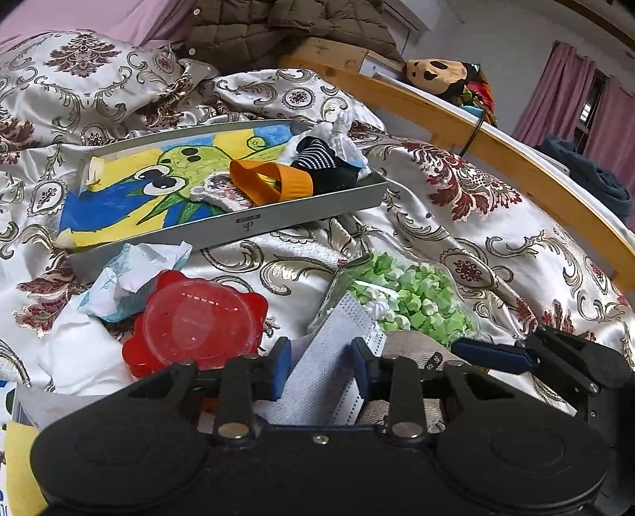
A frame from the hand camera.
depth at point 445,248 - 371 mm
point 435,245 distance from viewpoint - 377 mm
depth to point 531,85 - 1842 mm
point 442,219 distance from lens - 411 mm
